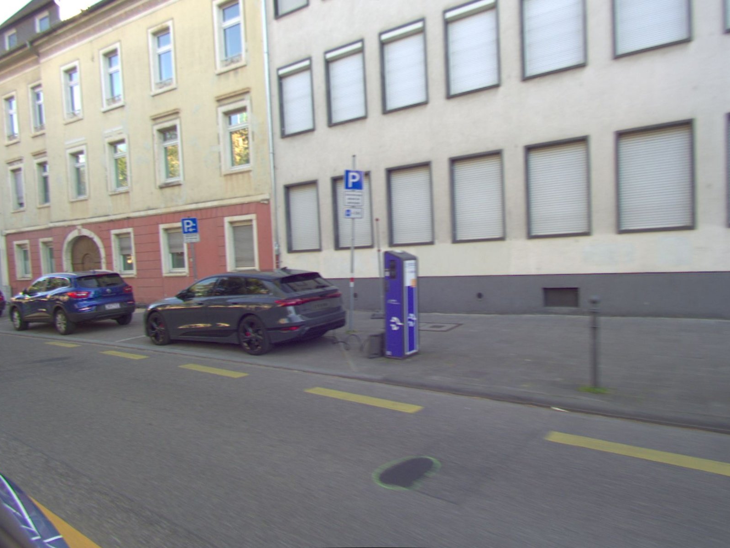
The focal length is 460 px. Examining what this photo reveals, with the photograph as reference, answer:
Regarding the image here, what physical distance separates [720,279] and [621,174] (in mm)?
2661

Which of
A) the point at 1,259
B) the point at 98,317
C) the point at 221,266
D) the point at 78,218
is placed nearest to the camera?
the point at 98,317

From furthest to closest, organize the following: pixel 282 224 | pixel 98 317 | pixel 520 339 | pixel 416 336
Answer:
1. pixel 282 224
2. pixel 98 317
3. pixel 520 339
4. pixel 416 336

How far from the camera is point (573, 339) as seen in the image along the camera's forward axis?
794 centimetres

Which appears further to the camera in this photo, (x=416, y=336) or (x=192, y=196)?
(x=192, y=196)

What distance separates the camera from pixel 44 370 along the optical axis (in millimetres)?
7999

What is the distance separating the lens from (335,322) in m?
9.08

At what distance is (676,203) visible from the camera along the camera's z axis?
8780 mm

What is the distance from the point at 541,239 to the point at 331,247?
5839mm

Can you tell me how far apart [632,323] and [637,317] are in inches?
9.2

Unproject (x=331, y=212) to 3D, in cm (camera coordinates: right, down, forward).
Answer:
(-96, -172, 1313)

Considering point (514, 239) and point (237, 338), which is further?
point (514, 239)

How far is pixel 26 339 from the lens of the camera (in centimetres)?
1274

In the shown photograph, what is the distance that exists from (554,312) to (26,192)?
951 inches

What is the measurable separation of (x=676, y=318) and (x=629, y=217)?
2.15 m

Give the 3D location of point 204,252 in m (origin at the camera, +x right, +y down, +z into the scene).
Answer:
(-5.60, -0.72, 16.04)

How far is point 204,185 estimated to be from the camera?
15910 mm

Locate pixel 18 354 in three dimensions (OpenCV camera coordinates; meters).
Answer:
(-7.42, 1.67, 9.97)

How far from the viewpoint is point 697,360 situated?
608cm

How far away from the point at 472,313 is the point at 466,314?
141mm

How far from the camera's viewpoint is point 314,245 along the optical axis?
45.1 ft

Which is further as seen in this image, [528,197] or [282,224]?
[282,224]

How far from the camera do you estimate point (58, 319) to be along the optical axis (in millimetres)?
12241
